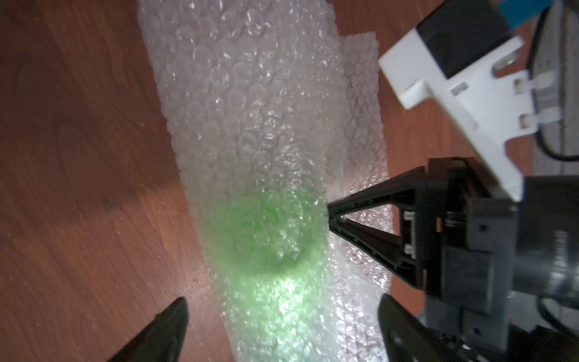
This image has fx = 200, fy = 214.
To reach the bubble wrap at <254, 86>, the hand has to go left.
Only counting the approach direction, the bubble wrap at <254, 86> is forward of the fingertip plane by 6.0 centimeters.
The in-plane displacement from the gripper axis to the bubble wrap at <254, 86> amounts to 1.7 centimeters to the left and 8.3 centimeters up.
